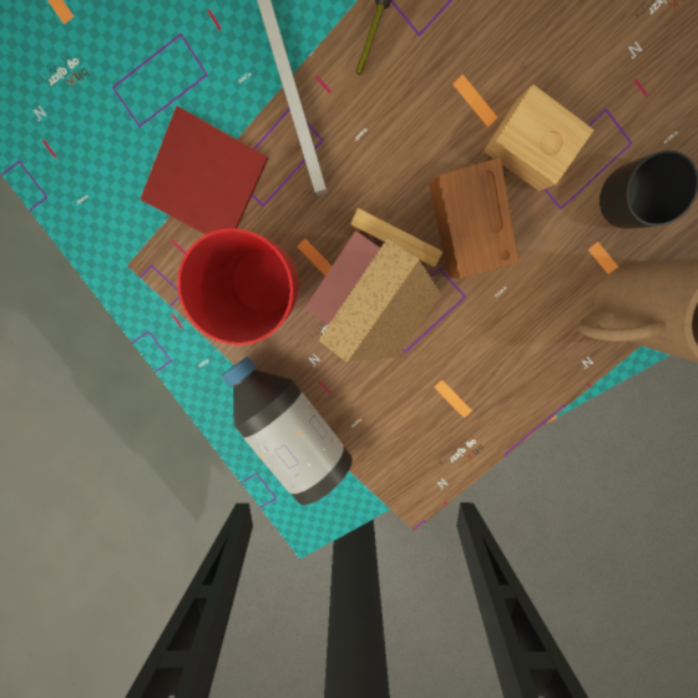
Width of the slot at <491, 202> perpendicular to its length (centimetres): 1.2
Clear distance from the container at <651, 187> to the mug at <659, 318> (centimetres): 2.9
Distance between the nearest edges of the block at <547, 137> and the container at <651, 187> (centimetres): 4.5
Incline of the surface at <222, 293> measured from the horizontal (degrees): 80
